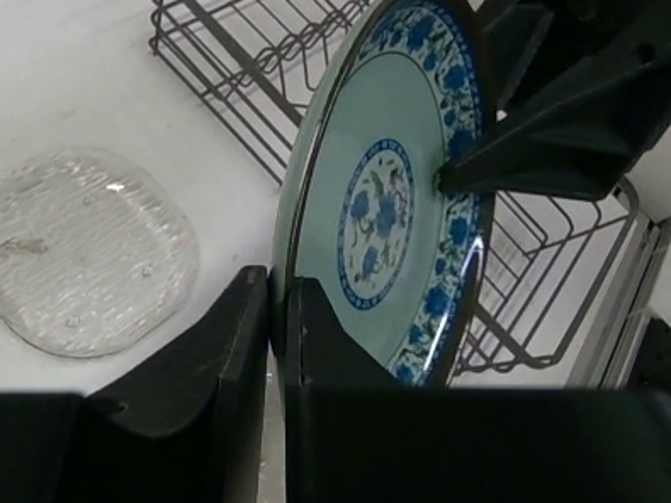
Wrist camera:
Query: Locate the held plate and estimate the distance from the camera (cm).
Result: x=391, y=191, 21.4 cm
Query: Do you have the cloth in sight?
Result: no
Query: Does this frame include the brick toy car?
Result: no
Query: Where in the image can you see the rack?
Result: x=257, y=4
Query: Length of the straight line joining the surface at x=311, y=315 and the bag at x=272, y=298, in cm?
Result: not in the image
